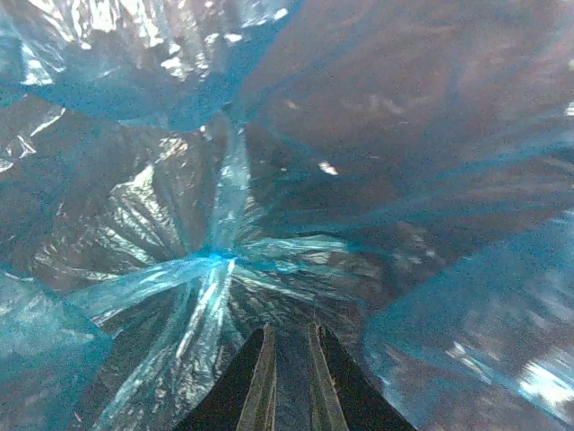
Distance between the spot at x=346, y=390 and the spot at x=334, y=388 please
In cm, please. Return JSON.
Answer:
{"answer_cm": 0.2}
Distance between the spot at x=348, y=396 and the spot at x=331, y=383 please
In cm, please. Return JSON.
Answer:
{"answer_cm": 0.5}
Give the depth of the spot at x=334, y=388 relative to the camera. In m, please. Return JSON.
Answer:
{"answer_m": 0.060}
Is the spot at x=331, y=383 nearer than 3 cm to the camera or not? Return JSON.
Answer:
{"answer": false}
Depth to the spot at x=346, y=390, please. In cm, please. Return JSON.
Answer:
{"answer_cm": 5.9}
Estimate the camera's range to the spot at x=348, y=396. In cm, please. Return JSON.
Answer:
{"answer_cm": 5.7}
